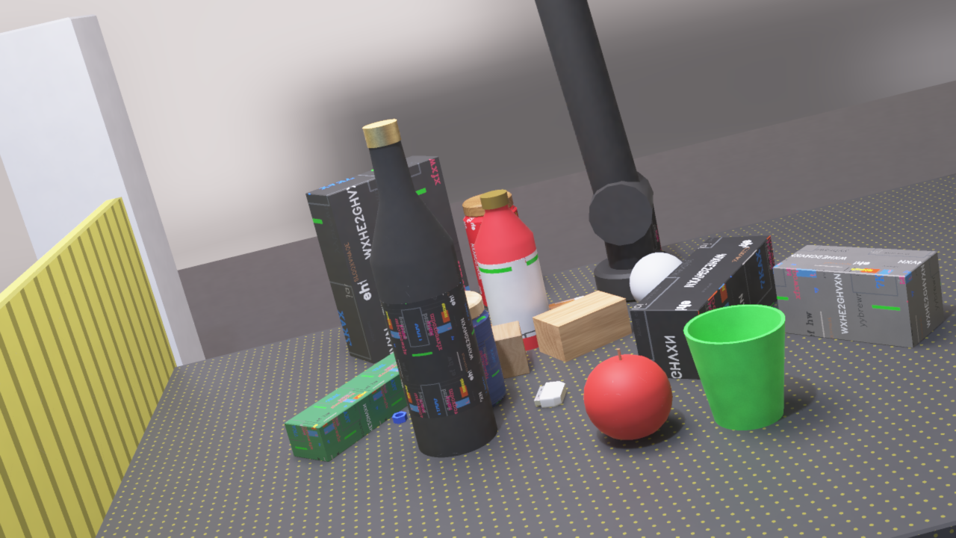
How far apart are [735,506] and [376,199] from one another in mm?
588

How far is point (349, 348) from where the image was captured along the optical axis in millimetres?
1268

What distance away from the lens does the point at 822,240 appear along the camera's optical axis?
51.00 inches

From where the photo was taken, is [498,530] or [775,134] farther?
[775,134]

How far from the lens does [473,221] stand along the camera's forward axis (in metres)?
1.282

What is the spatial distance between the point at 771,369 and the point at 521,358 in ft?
0.992

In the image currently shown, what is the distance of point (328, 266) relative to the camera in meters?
1.237

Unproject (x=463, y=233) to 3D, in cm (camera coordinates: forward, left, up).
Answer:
(500.8, 6.9, 16.7)

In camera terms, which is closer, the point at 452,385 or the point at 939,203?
the point at 452,385

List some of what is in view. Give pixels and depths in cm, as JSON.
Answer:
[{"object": "nut", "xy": [399, 418], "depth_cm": 105.1}, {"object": "block", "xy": [582, 326], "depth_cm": 111.1}]

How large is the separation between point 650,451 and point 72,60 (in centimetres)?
150.3

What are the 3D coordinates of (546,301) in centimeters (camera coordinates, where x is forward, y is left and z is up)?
(117.2, -7.5, -3.6)

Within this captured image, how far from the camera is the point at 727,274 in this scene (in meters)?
1.043

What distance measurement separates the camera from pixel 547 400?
3.305ft

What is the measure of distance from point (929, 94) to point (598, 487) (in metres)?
5.409

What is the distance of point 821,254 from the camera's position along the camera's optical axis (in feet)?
3.414

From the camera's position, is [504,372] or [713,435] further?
[504,372]

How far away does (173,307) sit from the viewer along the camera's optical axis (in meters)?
2.183
